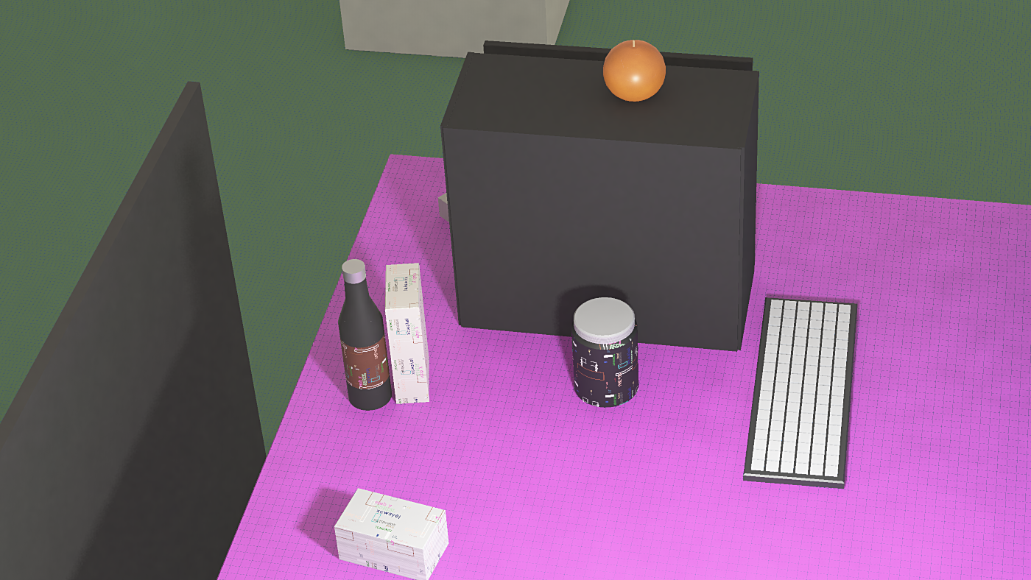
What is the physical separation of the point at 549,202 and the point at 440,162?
1.686 ft

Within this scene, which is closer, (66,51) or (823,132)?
(823,132)

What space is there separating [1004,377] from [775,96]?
185.7cm

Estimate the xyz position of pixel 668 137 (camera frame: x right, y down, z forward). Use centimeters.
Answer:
(19.9, -19.9, 282.2)

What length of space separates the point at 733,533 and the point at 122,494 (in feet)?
3.25

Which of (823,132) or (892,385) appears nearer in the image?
(892,385)

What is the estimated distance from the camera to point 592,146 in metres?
2.84

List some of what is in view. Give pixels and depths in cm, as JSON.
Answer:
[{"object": "keyboard", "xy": [802, 394], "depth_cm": 292.6}, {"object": "box", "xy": [407, 333], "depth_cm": 289.1}]

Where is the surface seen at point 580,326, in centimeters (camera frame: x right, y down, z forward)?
(8.6, 4.8, 287.8)

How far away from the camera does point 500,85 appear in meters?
2.93

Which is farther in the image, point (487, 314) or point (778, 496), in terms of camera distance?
point (487, 314)

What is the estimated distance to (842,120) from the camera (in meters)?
4.64

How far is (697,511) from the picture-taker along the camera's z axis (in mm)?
2789

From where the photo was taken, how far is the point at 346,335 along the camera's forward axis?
113.62 inches

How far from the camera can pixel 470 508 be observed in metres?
2.81

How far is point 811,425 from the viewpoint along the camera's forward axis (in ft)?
9.43

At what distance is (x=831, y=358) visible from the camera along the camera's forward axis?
2973 mm

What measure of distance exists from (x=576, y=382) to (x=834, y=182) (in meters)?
1.68
